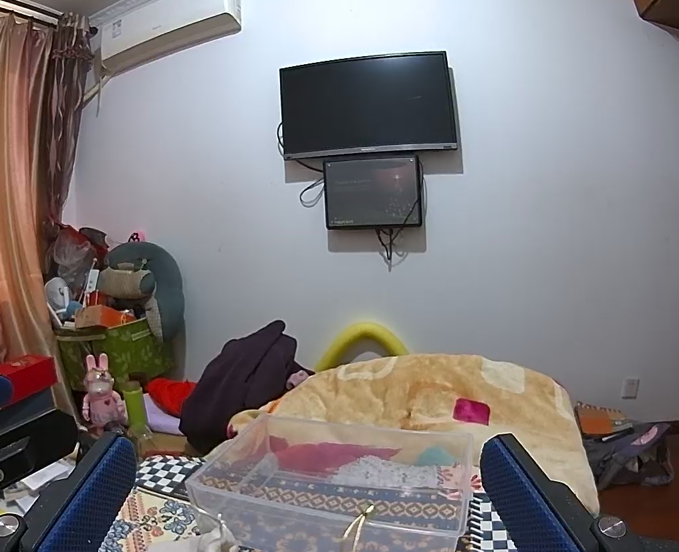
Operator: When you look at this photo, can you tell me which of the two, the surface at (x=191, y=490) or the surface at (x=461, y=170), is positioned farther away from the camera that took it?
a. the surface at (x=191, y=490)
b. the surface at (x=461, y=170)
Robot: b. the surface at (x=461, y=170)
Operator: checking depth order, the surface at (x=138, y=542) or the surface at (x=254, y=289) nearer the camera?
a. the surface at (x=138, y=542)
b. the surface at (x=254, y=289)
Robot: a. the surface at (x=138, y=542)
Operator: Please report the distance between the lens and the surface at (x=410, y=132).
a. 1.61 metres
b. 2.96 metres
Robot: a. 1.61 metres
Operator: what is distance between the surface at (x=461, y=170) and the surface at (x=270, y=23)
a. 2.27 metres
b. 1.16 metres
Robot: b. 1.16 metres
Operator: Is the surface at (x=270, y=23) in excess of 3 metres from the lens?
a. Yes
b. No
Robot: b. No
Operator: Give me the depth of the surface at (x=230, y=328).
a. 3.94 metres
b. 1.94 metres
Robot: b. 1.94 metres
